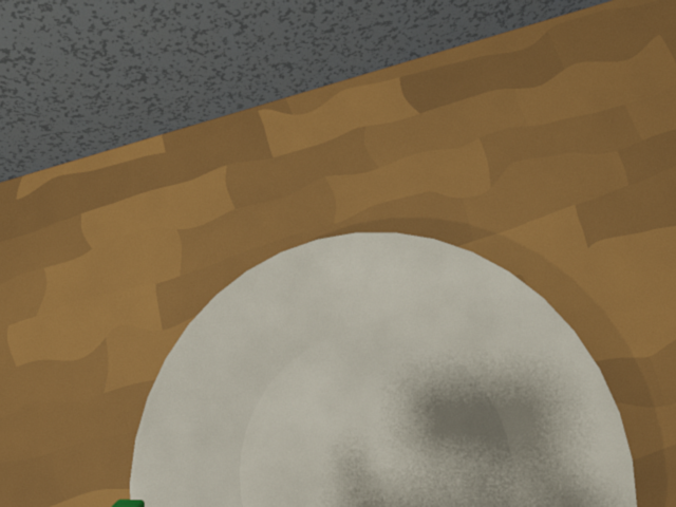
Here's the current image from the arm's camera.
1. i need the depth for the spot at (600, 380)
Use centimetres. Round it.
The depth is 28 cm.
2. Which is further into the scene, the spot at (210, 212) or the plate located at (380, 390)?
The spot at (210, 212) is the farther one.
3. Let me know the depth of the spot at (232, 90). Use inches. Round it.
31 in or so.
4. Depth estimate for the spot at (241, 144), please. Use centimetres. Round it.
37 cm, roughly.
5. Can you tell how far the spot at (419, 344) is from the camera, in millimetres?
Its depth is about 317 mm.
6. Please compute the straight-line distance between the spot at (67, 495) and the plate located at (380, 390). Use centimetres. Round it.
roughly 19 cm
